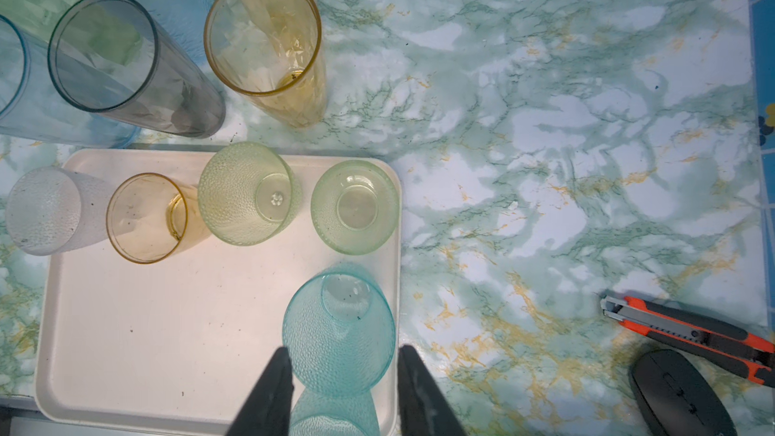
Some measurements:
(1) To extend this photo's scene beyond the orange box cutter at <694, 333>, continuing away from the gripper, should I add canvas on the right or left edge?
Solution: right
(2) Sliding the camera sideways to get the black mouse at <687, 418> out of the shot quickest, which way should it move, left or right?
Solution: left
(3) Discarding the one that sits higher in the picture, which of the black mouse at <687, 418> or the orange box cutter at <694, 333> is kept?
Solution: the black mouse
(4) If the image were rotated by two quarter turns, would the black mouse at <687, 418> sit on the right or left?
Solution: left
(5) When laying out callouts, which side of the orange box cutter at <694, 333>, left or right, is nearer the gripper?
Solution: left
